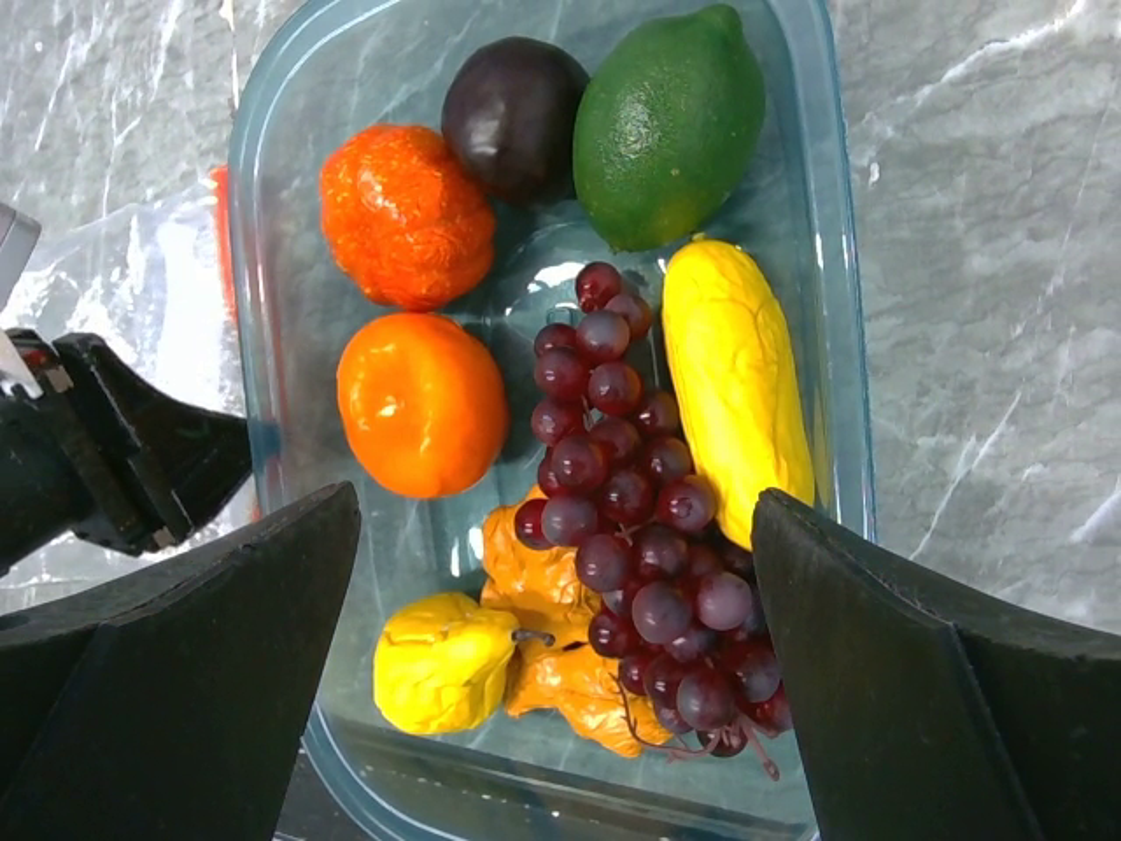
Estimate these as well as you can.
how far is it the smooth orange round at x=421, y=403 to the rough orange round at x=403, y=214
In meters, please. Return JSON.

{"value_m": 0.077}

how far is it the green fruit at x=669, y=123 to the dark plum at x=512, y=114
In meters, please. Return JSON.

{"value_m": 0.064}

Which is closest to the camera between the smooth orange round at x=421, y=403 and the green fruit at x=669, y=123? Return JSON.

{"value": "green fruit"}

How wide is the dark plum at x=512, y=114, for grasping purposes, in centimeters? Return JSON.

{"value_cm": 5.3}

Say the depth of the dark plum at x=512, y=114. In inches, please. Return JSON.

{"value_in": 10.2}

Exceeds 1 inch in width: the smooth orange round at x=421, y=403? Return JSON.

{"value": true}

